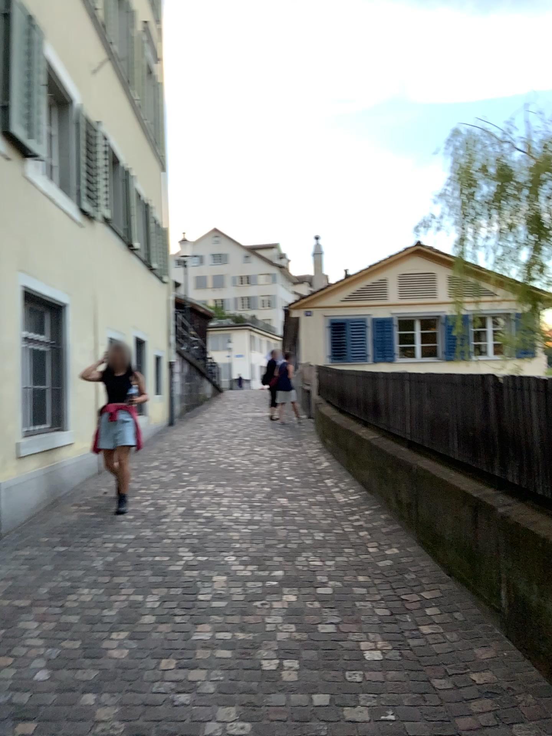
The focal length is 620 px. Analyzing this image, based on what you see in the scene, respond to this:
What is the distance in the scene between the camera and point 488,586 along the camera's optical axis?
3.25m

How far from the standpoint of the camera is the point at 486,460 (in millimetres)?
3520

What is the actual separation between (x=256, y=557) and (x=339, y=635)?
1.29m

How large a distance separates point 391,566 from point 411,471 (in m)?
0.83

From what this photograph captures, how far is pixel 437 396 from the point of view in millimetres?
4301

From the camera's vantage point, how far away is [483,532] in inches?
131

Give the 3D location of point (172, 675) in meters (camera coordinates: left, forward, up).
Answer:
(0.47, 2.82, -1.45)

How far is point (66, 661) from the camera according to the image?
2939 mm

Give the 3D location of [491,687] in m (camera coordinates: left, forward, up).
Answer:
(-0.95, 2.71, -1.44)

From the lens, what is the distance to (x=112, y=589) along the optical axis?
383cm

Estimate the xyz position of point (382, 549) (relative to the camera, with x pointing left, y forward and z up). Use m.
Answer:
(-0.79, 4.52, -1.39)

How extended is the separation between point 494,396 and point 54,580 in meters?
2.96

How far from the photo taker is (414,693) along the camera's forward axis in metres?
2.68

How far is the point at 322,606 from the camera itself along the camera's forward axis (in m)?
3.57

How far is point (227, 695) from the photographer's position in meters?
2.66
